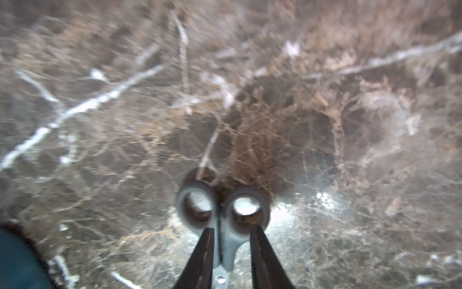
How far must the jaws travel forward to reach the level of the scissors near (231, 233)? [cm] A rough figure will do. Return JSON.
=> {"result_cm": 1}
